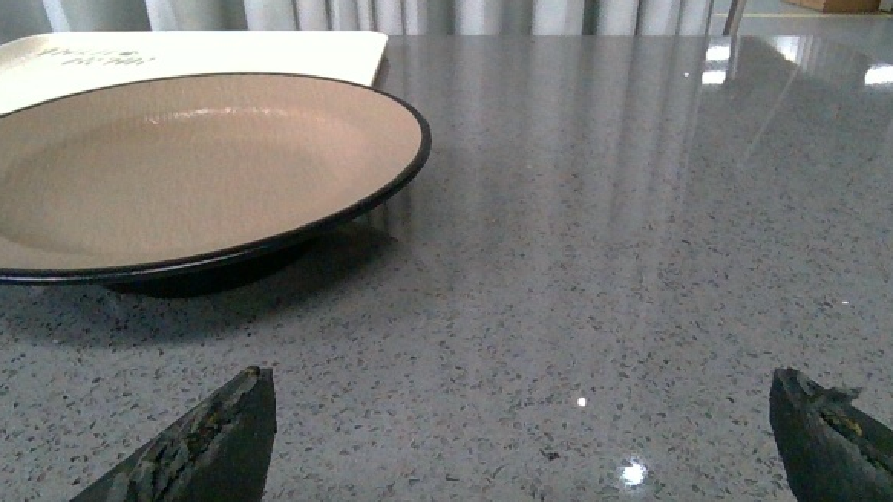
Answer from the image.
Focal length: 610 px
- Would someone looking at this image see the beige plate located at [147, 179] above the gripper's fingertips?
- yes
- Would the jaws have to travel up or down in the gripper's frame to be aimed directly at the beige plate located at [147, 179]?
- down
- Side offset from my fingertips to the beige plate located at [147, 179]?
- left 172 millimetres
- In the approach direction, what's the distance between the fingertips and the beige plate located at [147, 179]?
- 216 millimetres
